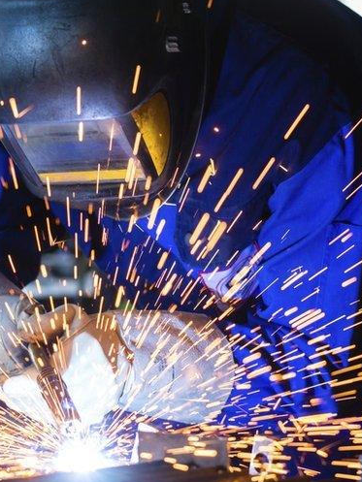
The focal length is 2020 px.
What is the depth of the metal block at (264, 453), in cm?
191.1
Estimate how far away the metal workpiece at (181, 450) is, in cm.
191.6
